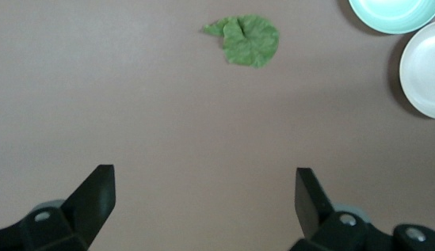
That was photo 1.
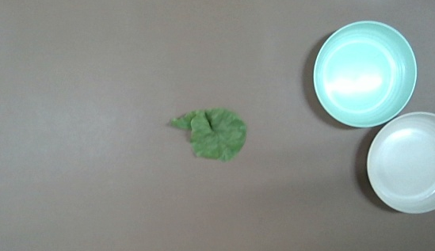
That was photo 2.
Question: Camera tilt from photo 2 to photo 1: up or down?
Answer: down

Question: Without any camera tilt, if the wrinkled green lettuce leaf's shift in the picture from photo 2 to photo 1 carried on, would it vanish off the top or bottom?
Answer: top

